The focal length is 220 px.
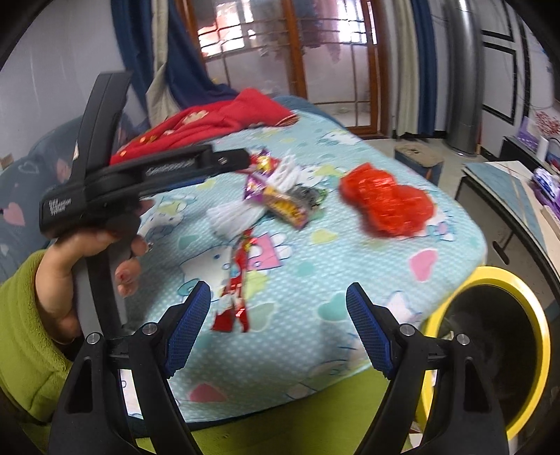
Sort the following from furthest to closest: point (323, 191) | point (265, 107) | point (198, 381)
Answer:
point (265, 107) → point (323, 191) → point (198, 381)

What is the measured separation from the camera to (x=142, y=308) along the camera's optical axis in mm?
183

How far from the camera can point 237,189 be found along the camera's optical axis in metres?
0.33

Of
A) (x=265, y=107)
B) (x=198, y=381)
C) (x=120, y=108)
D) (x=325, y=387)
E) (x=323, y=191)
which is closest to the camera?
(x=120, y=108)

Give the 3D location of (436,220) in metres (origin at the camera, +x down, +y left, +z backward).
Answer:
(-0.009, -0.183, -0.204)

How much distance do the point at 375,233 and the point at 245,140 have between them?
1.360ft

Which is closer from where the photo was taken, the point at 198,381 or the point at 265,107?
the point at 198,381

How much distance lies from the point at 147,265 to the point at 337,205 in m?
0.25

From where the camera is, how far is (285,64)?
144.0 cm

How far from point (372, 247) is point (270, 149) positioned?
1.036ft

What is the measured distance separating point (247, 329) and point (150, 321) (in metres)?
0.10

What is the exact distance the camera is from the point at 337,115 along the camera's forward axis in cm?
183.0

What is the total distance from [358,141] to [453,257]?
32.0 cm

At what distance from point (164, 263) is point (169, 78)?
4.586 ft

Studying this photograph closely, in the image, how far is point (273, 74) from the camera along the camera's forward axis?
4.909 ft

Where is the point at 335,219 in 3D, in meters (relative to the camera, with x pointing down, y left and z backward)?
(-0.009, -0.065, -0.246)

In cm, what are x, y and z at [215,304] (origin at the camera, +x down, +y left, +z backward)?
(7.0, 5.9, -18.2)

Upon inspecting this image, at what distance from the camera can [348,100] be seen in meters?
1.73

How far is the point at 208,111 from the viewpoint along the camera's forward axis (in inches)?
24.31

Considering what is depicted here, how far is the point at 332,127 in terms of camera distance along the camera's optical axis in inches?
19.57

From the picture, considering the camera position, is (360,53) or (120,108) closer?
(120,108)

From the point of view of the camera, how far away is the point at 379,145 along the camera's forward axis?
1728mm

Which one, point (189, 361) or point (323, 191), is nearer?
point (189, 361)
